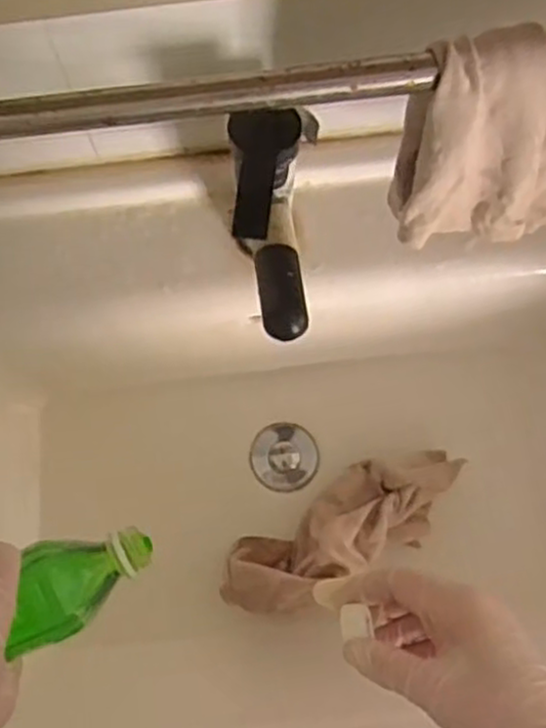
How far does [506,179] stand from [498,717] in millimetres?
280

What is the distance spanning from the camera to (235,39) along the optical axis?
1.621 feet

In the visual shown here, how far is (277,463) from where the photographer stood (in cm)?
71.7

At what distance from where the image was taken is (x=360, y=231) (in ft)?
2.008

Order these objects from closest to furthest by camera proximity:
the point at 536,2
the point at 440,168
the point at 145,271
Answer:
the point at 440,168
the point at 536,2
the point at 145,271

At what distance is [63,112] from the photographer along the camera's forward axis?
357mm

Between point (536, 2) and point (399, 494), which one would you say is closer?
point (536, 2)

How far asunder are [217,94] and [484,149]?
151 millimetres

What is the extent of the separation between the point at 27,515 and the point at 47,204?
0.259 meters

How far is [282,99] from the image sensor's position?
364 millimetres

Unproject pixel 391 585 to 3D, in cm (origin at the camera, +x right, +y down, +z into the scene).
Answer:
(6.5, 12.2, 42.0)

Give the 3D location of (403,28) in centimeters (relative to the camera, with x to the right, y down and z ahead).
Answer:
(8.4, -21.6, 49.4)

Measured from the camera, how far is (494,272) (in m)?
0.628

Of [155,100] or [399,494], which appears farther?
[399,494]

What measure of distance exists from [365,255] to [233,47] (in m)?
0.195

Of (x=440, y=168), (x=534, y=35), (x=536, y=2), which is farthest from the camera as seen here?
(x=536, y=2)

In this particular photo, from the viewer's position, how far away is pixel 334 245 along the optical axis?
0.618 meters

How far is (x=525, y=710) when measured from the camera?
35.6cm

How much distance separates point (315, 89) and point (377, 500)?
386 millimetres

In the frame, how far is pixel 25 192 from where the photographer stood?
614 millimetres

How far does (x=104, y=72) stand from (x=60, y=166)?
0.123 metres

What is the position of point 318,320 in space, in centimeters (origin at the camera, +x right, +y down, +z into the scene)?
(3.8, -3.7, 63.4)

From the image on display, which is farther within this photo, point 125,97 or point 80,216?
point 80,216
